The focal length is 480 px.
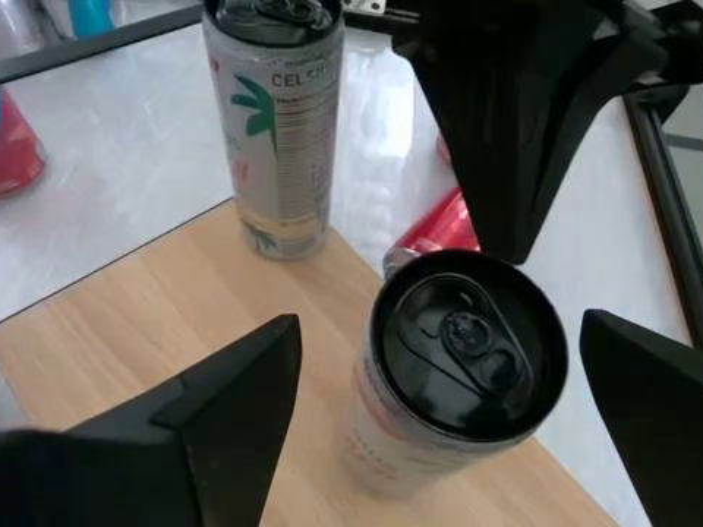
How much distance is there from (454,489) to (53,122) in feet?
1.367

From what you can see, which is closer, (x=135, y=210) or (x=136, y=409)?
(x=136, y=409)

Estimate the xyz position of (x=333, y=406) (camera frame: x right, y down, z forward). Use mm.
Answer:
(-10, 80, 269)

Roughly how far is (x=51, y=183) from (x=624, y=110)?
547mm

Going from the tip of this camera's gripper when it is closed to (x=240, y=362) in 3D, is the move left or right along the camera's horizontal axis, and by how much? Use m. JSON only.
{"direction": "left", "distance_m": 0.039}

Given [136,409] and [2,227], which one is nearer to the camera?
[136,409]

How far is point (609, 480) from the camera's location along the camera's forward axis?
0.296 m

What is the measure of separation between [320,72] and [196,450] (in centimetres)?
16.5

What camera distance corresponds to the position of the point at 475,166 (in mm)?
148

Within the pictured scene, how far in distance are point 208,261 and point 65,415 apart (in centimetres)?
11.1

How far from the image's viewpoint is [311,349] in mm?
285

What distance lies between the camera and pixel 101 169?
1.287 ft

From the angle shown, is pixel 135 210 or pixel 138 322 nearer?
pixel 138 322

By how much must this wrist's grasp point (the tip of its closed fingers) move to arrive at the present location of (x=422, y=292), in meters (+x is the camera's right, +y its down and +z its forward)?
(-0.001, -0.010, 0.024)

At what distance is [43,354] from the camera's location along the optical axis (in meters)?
0.272

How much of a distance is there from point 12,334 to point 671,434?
0.314 m

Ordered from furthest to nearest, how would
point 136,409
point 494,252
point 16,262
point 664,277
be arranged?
point 664,277 > point 16,262 > point 494,252 > point 136,409

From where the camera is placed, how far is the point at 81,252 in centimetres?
35.4

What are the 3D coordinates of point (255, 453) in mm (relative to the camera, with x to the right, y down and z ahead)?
(-16, 33, 83)

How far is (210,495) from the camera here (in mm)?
69

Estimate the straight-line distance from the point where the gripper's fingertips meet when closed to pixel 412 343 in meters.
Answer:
0.019

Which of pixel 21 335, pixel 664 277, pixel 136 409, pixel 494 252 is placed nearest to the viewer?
pixel 136 409

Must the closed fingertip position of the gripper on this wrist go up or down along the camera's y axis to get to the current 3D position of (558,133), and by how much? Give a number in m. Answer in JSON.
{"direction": "up", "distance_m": 0.058}

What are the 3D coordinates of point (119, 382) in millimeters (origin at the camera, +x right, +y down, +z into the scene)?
(-124, 64, 268)

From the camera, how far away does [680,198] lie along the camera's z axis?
16.15 inches

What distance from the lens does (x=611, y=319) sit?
93mm

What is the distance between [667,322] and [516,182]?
31.0 centimetres
